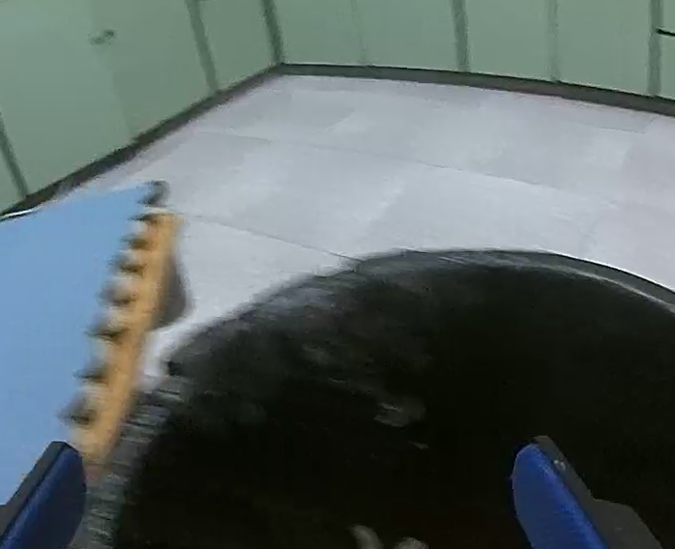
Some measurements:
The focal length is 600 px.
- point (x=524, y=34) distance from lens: 1.96m.
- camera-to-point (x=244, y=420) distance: 0.30m.
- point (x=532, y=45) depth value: 1.97m.
